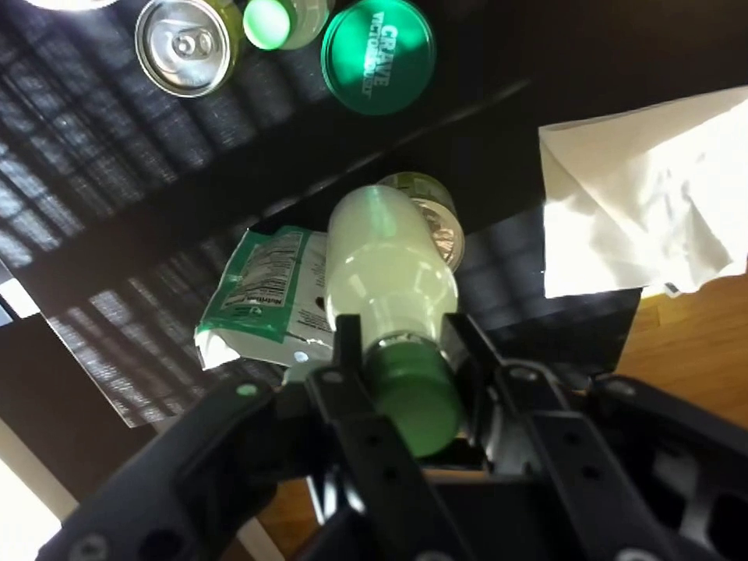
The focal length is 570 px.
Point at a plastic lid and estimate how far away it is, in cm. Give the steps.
Position in the image: (262, 28)
Edge pixels: (243, 24), (293, 24)
Size in the image = 293 − 243 = 50 px
Physical size ≈ 2.5 cm
Distance = focal length × physical size / size in the image = 570 × 2.5 / 50 = 28.5 cm
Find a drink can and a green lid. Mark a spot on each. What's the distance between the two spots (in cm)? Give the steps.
Drink can: at (190, 29), depth ≈ 31.1 cm
Green lid: at (377, 53), depth ≈ 44.0 cm
Gap in the image plane ≈ 12.5 cm
Depth gap = 44.0 − 31.1 = 12.9 cm
Distance = √(gap in the image plane² + depth gap²) = √(12.5² + 12.9²) = 18.0 cm
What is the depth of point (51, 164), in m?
0.526
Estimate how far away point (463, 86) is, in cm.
45.1
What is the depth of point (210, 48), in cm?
31.5
